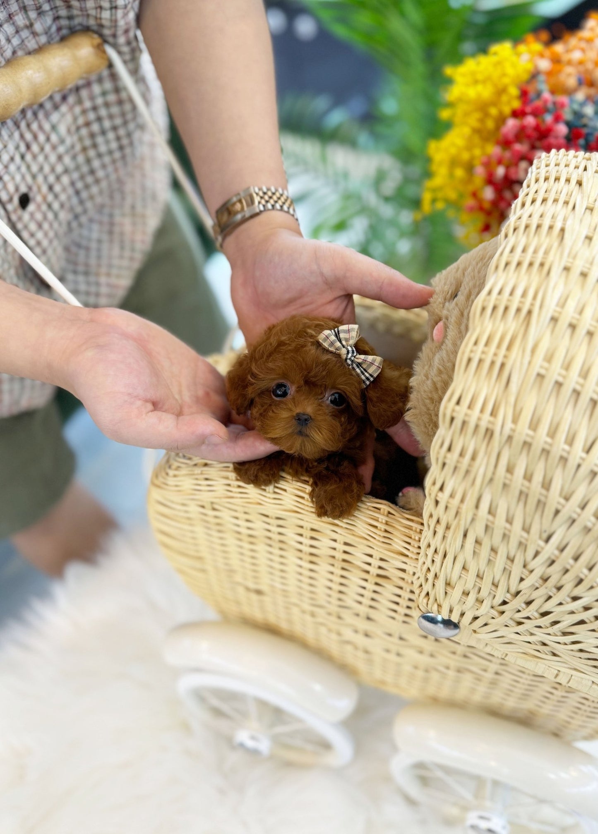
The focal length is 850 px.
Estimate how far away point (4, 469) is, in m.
0.72
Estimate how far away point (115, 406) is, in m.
0.52
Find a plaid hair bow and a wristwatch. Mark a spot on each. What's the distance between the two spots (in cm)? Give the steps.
Plaid hair bow: at (349, 352), depth: about 51.6 cm
Wristwatch: at (249, 209), depth: about 64.3 cm
Offset in the image plane: about 13.6 cm
Depth offset = 64.3 - 51.6 = 12.7 cm
Distance = sqrt(offset in the image plane^2 + depth offset^2) = sqrt(13.6^2 + 12.7^2) = 18.6 cm
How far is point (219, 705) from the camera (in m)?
0.73
